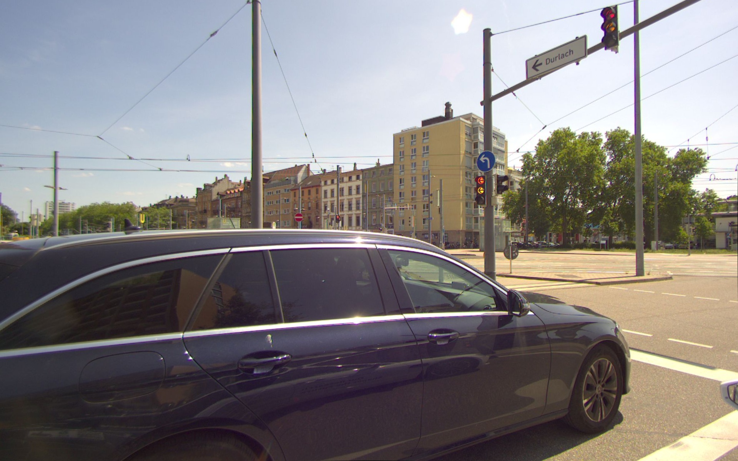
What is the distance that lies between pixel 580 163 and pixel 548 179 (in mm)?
10888

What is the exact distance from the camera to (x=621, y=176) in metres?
68.6

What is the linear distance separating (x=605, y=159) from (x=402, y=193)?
1449 inches

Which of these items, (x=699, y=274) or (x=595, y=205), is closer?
(x=699, y=274)

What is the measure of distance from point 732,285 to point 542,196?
58007 millimetres

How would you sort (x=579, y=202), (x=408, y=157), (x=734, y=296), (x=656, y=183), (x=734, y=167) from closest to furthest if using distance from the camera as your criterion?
(x=734, y=296) → (x=734, y=167) → (x=656, y=183) → (x=579, y=202) → (x=408, y=157)

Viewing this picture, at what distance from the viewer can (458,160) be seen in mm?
68293

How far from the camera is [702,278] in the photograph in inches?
532

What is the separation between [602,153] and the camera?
6906cm

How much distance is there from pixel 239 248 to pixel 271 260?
19 centimetres

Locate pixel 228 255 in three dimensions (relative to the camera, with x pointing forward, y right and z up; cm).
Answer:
(184, -70, -10)

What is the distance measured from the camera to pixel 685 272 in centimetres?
1542

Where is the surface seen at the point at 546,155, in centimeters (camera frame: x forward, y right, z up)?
(6468, 2983, 1276)

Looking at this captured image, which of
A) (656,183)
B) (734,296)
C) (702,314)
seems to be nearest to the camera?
(702,314)

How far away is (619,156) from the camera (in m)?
60.5

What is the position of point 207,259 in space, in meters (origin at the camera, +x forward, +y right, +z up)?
(1.81, -0.78, -0.12)

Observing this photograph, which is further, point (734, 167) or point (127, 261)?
point (734, 167)

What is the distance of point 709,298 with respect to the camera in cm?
950

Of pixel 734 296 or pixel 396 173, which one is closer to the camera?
pixel 734 296

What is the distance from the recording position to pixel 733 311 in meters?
7.75

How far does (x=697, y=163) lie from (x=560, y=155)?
2654cm

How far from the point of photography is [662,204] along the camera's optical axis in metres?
62.8

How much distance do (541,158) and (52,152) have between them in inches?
2526
